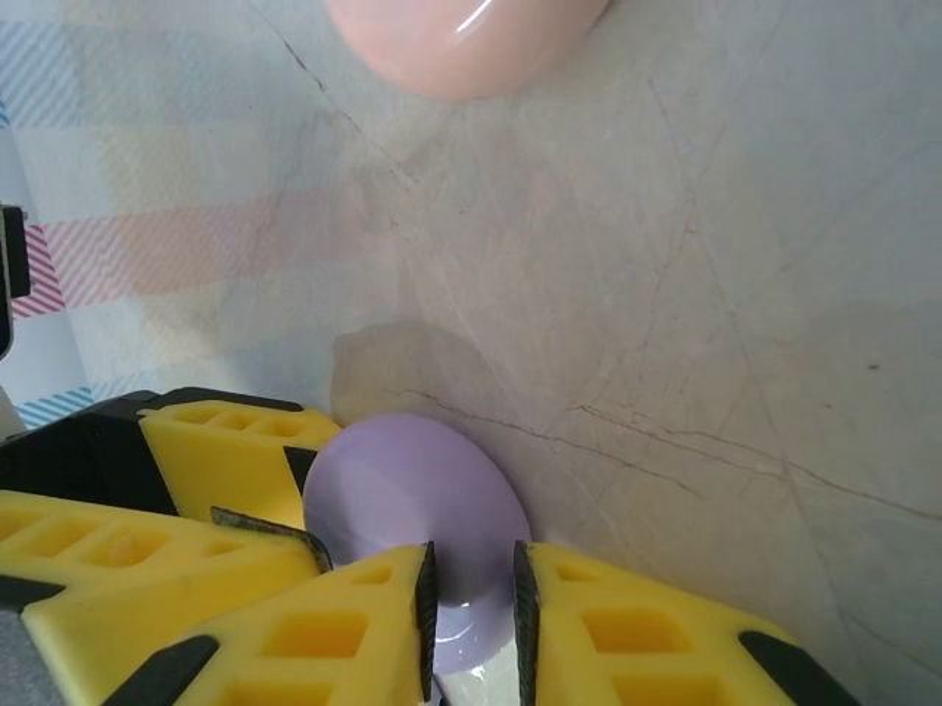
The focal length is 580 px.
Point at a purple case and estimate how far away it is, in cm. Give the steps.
Position in the image: (412, 493)
Endpoints: (338, 434), (511, 615)
Size in pixels = √((511 − 338)² + (615 − 434)²) = 250 px
Real size ≈ 4.6 cm
Depth = focal length × real size ÷ size in pixels = 580 × 4.6 ÷ 250 = 10.7 cm
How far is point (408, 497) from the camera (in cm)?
10.0
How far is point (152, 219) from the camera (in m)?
0.234
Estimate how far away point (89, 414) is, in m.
0.136
